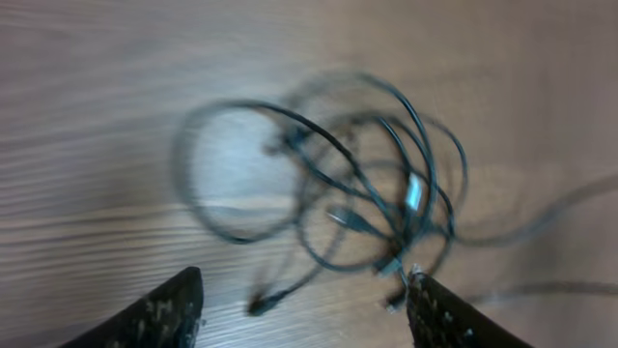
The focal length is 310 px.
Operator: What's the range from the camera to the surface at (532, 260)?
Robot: 38.1 cm.
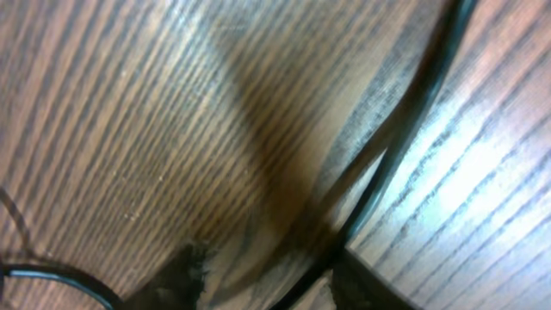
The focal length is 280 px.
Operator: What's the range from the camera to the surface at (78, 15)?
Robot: 7.6 cm.
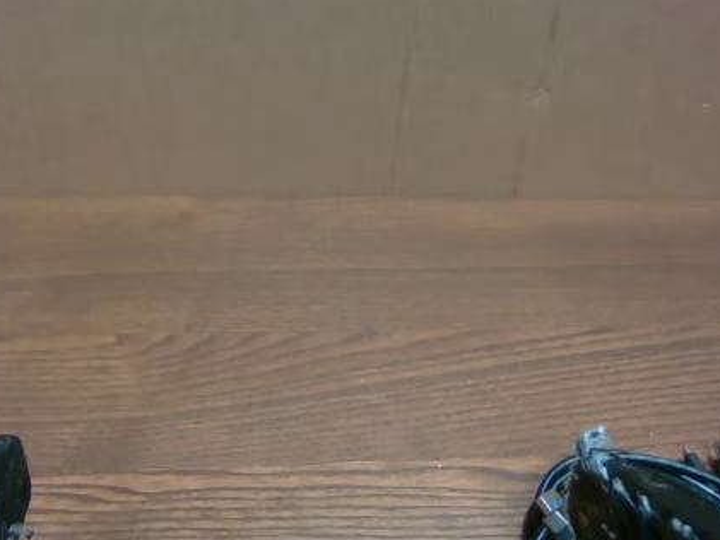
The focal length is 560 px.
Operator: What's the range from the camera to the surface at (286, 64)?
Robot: 55.6 cm.
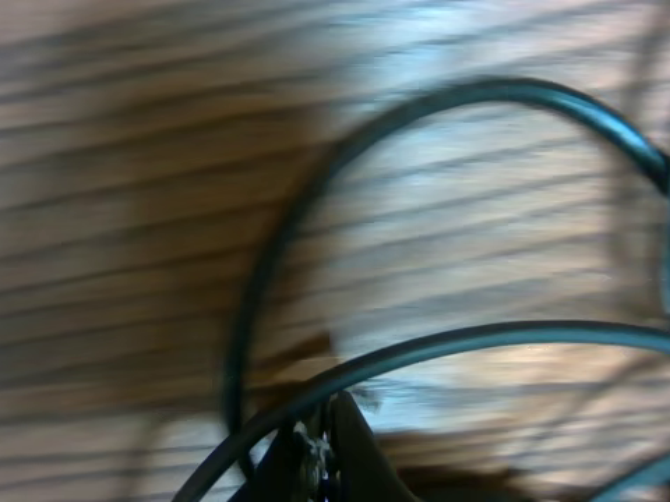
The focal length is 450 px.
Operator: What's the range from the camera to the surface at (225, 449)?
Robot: 9.6 cm.
